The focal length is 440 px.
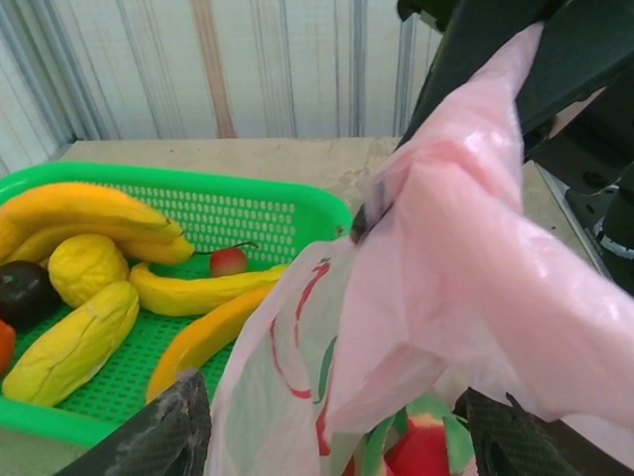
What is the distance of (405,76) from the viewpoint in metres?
0.682

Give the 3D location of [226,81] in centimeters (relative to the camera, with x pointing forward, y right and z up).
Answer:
(70.3, -14.2, 24.9)

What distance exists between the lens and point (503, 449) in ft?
0.257

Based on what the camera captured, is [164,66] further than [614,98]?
Yes

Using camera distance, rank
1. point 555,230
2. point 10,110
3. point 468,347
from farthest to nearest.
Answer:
1. point 10,110
2. point 555,230
3. point 468,347

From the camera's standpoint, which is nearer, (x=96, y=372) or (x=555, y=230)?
(x=96, y=372)

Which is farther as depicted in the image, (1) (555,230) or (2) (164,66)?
(2) (164,66)

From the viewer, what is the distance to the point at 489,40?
100mm

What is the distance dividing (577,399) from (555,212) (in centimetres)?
53.5

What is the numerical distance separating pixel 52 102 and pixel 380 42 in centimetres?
52.7

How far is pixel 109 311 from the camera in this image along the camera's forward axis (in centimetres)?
38.4

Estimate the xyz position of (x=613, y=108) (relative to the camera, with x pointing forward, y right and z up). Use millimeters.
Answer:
(124, 86, 38)

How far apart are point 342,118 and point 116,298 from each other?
0.478 meters

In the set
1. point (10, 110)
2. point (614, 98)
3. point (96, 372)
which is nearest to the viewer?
point (614, 98)

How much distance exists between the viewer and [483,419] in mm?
83

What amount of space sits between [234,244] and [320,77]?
0.355 m

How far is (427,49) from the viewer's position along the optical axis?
65.3 centimetres

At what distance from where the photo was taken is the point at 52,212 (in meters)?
0.407

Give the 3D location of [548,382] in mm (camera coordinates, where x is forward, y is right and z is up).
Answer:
(66, 35, -22)

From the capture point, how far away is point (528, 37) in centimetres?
9.7

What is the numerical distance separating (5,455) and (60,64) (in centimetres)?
57.9

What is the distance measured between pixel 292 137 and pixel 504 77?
0.691 meters

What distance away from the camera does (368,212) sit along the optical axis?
91 millimetres
